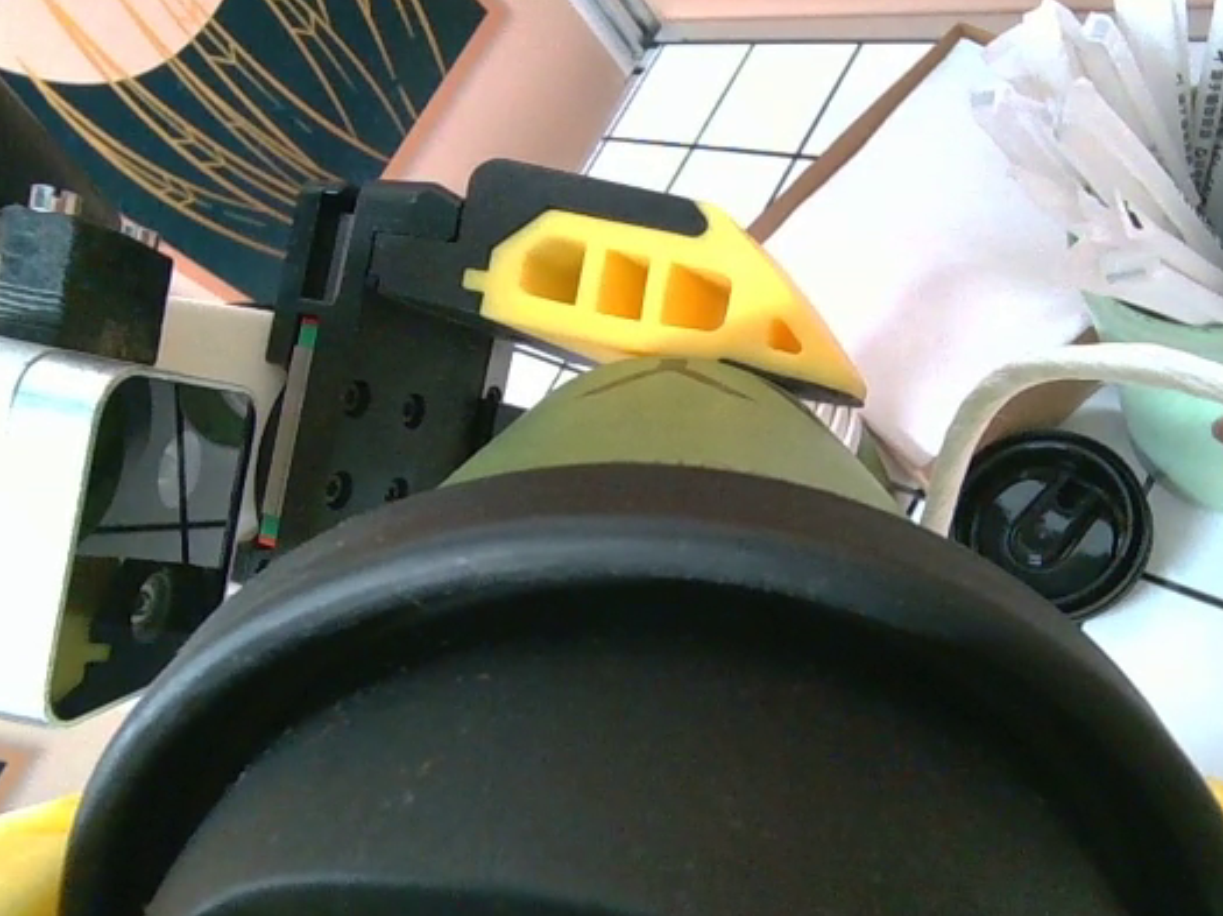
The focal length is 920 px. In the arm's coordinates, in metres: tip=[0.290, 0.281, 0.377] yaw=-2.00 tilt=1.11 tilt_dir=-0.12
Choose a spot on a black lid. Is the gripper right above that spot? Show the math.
Black lid: at (1054, 523)
Where the gripper would land: (644, 822)
Error right in the image: about 0.020 m
Error up in the image: about 0.189 m
Image right, in the arm's axes = (cos(yaw), sin(yaw)) = (cos(-2.00), sin(-2.00)) = (-0.416, -0.909)
Image up, in the arm's axes = (-sin(yaw), cos(yaw)) = (0.909, -0.416)
Move = error right * image right + error up * image up = 0.020 * (-0.416, -0.909) + 0.189 * (0.909, -0.416) = (0.163, -0.097) m
Goal = tip + move = (0.290, 0.281) + (0.163, -0.097) = (0.453, 0.184) m
Distance to move = sqrt(0.163^2 + (-0.097)^2) = 0.190 m
Lined up (within 0.02 m)? 0.190 >= 0.02, so no
